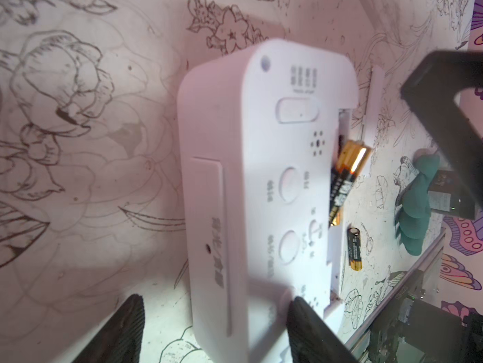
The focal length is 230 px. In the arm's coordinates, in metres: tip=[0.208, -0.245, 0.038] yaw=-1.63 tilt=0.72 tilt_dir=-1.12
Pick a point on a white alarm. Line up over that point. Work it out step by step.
White alarm: at (261, 102)
Spot straight below the gripper: (217, 309)
Gap right in the picture: about 0.003 m
Gap up in the picture: about 0.074 m
Picture right, in the arm's axes = (cos(yaw), sin(yaw)) = (cos(-1.63), sin(-1.63)) = (-0.059, -0.998)
Picture up, in the arm's axes = (-sin(yaw), cos(yaw)) = (0.998, -0.059)
Move = gap right * picture right + gap up * picture up = 0.003 * (-0.059, -0.998) + 0.074 * (0.998, -0.059) = (0.074, -0.007) m
Goal = tip + move = (0.208, -0.245) + (0.074, -0.007) = (0.282, -0.252) m
Length of the move = sqrt(0.074^2 + (-0.007)^2) = 0.074 m
Already lined up (within 0.02 m)? 0.074 >= 0.02, so no
